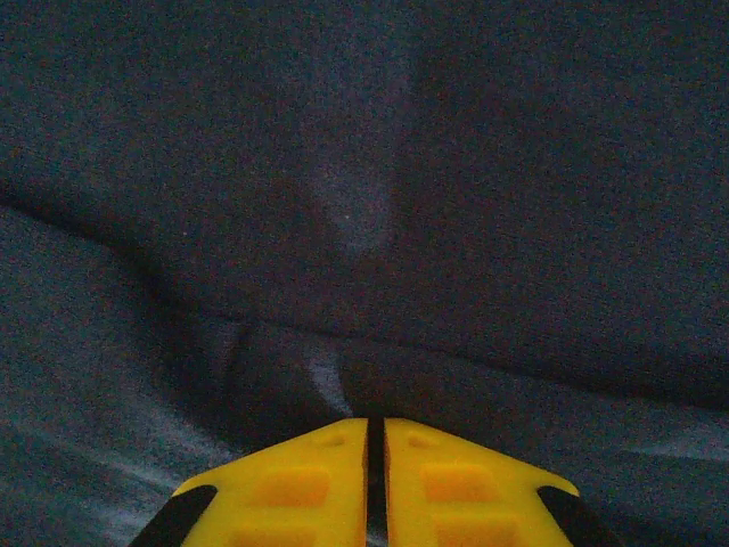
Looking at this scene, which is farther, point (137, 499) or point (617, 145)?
point (137, 499)

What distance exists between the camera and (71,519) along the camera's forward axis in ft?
0.361

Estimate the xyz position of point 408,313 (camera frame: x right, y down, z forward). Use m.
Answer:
(0.007, 0.007, 0.084)

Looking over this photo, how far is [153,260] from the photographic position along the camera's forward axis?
8.7cm

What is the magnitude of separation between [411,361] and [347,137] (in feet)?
0.141

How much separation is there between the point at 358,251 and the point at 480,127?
30 millimetres

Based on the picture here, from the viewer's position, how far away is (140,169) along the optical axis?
8.1 cm

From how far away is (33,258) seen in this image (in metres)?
0.086

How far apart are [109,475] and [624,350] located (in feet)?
0.371

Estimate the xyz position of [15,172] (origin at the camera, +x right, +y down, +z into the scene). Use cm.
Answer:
(-6.7, -1.9, 8.3)

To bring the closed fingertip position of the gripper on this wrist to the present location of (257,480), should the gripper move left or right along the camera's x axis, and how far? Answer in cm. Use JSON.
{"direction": "left", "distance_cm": 1.8}

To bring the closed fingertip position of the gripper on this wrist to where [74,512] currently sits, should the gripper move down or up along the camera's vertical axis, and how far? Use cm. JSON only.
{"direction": "down", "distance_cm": 2.4}

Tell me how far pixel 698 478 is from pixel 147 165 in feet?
0.400

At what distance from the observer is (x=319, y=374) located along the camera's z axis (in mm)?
89

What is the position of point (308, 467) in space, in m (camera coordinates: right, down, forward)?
(-0.010, 0.030, 0.070)

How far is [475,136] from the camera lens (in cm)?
7.4

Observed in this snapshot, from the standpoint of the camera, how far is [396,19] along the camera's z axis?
69 millimetres

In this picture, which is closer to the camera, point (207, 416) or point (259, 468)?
point (259, 468)

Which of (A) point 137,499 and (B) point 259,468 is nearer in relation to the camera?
(B) point 259,468

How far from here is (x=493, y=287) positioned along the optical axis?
0.081 metres

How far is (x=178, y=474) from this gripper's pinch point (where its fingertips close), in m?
0.044

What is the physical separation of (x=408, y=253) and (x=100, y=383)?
67 millimetres

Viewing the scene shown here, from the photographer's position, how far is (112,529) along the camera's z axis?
11.0 centimetres

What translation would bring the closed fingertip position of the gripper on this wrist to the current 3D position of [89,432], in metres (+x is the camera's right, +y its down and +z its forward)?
(-0.061, -0.001, 0.001)
